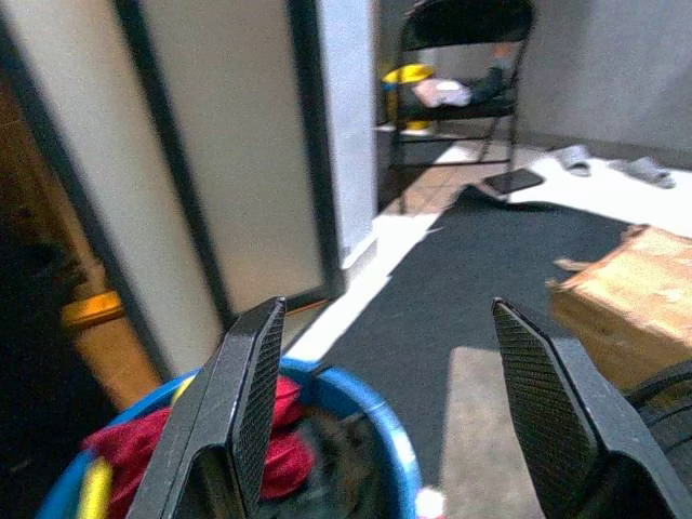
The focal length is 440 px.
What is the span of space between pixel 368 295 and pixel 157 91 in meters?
0.753

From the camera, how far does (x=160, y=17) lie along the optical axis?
793 millimetres

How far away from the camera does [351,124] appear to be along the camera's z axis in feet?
3.585

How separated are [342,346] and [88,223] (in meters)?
0.650

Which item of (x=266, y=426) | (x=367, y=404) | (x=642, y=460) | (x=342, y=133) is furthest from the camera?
(x=342, y=133)

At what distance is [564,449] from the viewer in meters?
0.074

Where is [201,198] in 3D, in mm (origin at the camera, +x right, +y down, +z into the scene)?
(-317, -126, 959)

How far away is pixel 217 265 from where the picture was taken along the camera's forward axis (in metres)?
1.060

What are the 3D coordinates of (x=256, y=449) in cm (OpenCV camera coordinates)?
(-1.6, 3.5, 8.0)

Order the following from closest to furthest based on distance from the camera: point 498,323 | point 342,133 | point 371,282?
point 498,323, point 342,133, point 371,282

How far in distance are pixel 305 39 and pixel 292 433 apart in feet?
2.575

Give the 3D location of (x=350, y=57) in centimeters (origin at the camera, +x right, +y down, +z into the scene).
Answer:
(1.0, -46.0, 101.4)

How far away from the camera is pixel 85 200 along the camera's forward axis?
0.739m

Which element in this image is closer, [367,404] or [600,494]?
[600,494]

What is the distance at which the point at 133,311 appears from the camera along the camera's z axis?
84.0 centimetres

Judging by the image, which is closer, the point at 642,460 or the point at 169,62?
the point at 642,460

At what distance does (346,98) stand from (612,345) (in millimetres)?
809

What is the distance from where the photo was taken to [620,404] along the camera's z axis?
0.071m

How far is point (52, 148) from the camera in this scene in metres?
0.673

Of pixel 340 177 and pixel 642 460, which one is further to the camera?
pixel 340 177

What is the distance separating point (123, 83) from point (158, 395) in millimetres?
600

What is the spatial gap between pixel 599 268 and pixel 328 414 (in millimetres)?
820

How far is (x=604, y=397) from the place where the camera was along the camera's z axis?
0.072 metres
